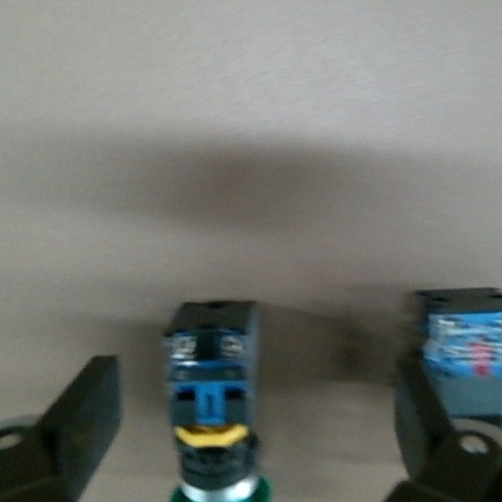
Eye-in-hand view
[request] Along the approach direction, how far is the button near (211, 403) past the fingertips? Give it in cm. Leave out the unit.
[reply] 1.8
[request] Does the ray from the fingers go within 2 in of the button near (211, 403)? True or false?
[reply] True.
